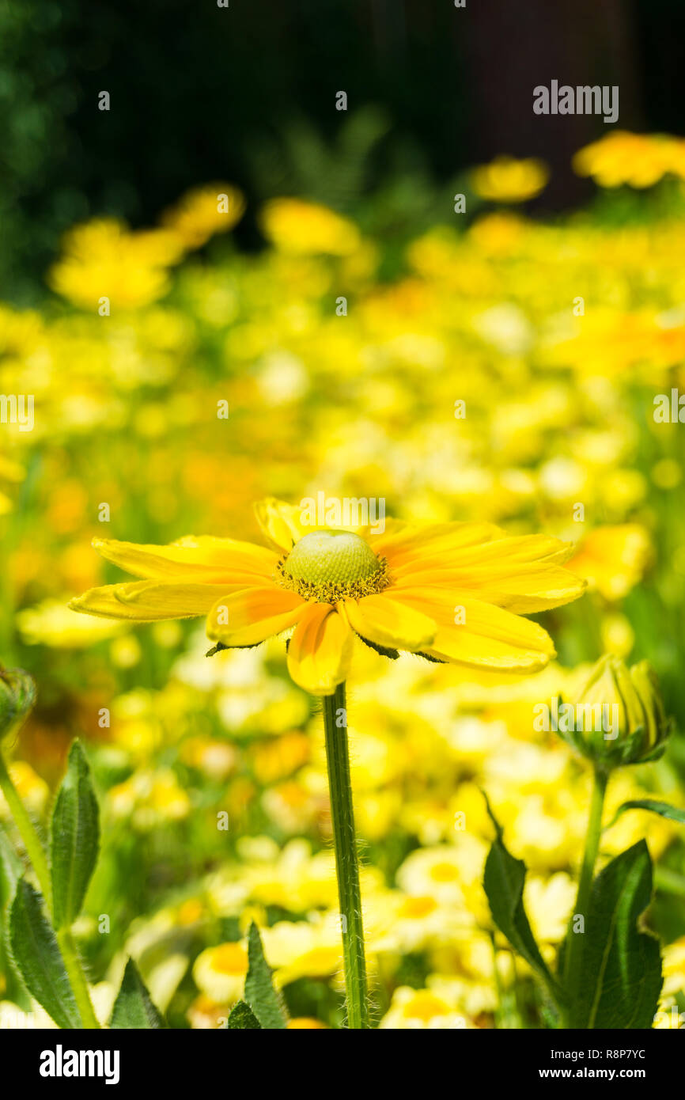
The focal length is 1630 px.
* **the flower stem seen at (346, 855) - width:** 0.4 cm
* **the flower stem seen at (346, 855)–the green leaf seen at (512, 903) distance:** 3.5 cm
